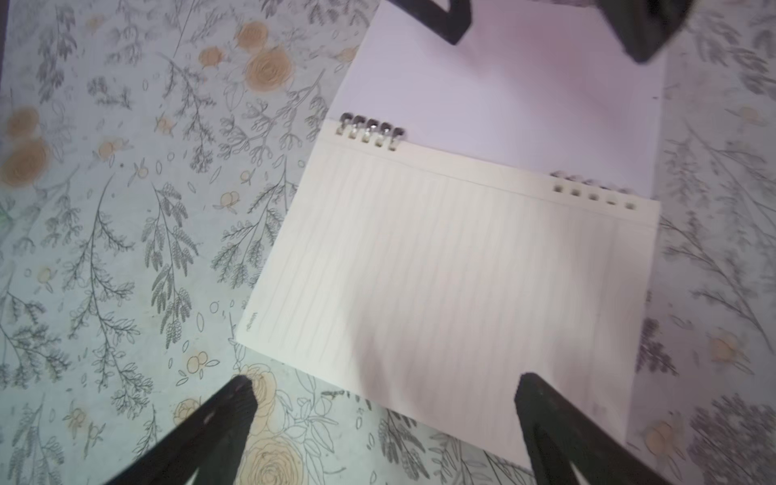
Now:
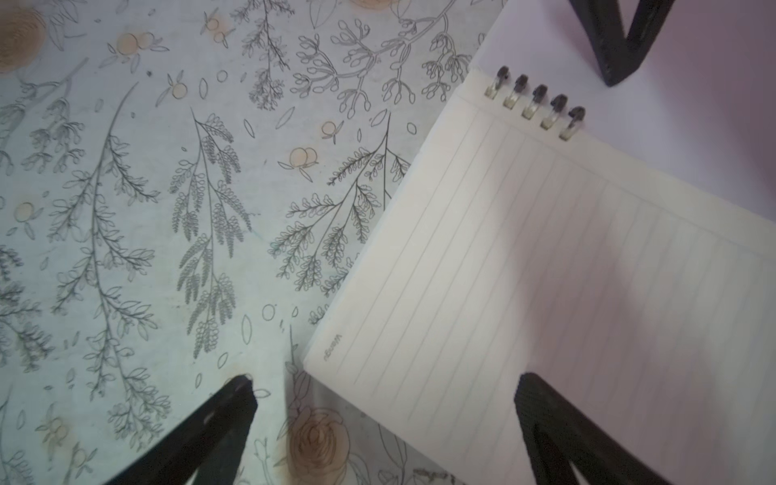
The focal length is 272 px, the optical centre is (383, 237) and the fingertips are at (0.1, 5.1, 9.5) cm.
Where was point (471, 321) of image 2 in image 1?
[343, 282]
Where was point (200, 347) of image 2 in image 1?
[170, 340]
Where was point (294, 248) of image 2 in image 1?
[228, 261]
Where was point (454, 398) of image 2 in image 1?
[335, 338]
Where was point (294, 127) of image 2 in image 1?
[221, 180]
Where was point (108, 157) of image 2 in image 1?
[98, 227]
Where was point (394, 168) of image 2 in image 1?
[291, 193]
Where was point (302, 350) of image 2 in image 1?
[236, 327]
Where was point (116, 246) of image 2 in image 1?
[108, 285]
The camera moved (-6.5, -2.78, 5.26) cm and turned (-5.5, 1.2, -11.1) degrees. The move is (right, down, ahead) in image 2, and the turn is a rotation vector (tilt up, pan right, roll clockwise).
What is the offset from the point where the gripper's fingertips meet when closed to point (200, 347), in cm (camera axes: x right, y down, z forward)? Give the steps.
Same point in image 1: (170, 340)
Lens distortion: small
With the camera's turn undone = (170, 340) rotated by (5.5, -1.2, 11.1) degrees = (153, 270)
Shift in y = 270 − 347 = -77 px
Pixels from centre = 270 − 237 = 33 px
Depth = (focal length × move down − pixels from centre × move ahead) ÷ shift = (272 × (-2.78) − 33 × 5.26) ÷ (-77) = (-756.16 − 173.58) ÷ (-77) = -929.74 ÷ (-77) = 12.1 cm
Right of the camera ≈ -8.1 cm
Down from the camera ≈ 4.6 cm
From the fingertips = (right, down, depth) − fingertips = (-8.1, 4.6, 12.1) − (0.1, 5.1, 9.5) = (-8.2, -0.5, 2.6) cm
If I closed now, would that point be between the fingertips? no
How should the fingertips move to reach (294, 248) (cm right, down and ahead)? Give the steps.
Same point in image 1: (228, 261)
Lens distortion: small
With the camera's turn undone = (228, 261) rotated by (5.5, -1.2, 11.1) degrees = (221, 204)
Shift in x = 221 − 294 = -73 px
Pixels from centre = 221 − 383 = -162 px
Depth = (focal length × move right − pixels from centre × move ahead) ÷ shift = (272 × (-6.5) − (-162) × 5.26) ÷ (-73) = (-1768 − (-852.12)) ÷ (-73) = -915.88 ÷ (-73) = 12.5 cm
Right of the camera = (x − centre x) × depth ÷ focal length = (294 − 383) × 12.5 ÷ 272 = -4.1 cm
Down from the camera = (y − centre y) × depth ÷ focal length = (248 − 237) × 12.5 ÷ 272 = 0.5 cm
From the fingertips = (right, down, depth) − fingertips = (-4.1, 0.5, 12.5) − (0.1, 5.1, 9.5) = (-4.2, -4.6, 3.0) cm
If I closed now, would that point be between the fingertips? no
